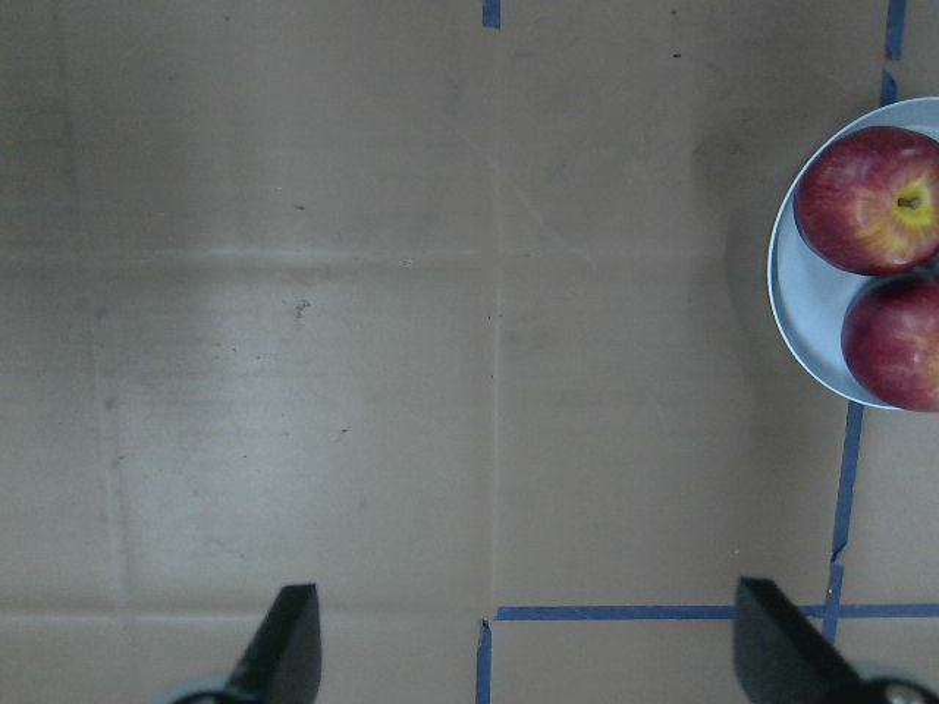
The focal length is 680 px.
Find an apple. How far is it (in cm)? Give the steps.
Pixel: (866, 204)
Edges: (866, 128), (866, 275)
Span in the image = 275 - 128 = 147 px
True span ≈ 7.7 cm
Depth = focal length · true span / span in the image = 680 · 7.7 / 147 = 35.6 cm
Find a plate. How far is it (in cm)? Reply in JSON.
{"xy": [813, 294], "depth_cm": 41.1}
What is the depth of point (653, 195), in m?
0.41
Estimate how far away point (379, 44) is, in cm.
39.0
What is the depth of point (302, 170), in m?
0.40
